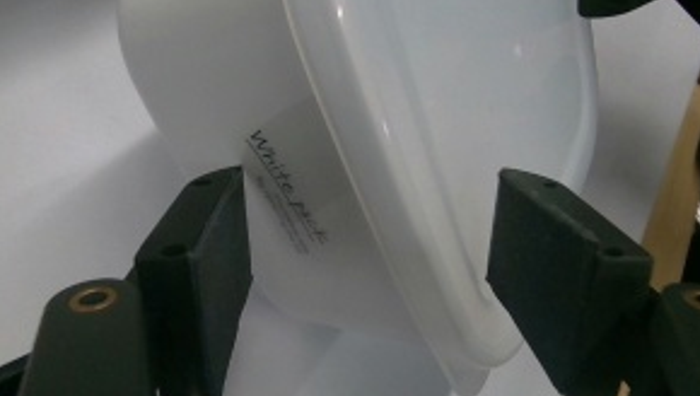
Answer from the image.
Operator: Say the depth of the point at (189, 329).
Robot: 0.076 m
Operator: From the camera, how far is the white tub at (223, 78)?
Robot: 0.102 m
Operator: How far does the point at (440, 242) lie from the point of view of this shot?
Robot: 0.092 m
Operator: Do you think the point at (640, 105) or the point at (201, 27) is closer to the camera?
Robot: the point at (201, 27)
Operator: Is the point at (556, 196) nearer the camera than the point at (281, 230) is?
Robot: yep
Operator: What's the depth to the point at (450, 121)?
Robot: 0.109 m
